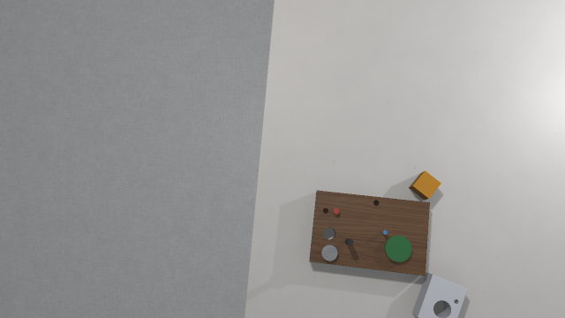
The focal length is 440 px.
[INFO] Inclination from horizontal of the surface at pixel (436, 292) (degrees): 0
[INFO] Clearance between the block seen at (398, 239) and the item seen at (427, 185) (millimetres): 6
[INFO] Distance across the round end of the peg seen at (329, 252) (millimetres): 28
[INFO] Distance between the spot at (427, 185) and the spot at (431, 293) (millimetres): 190
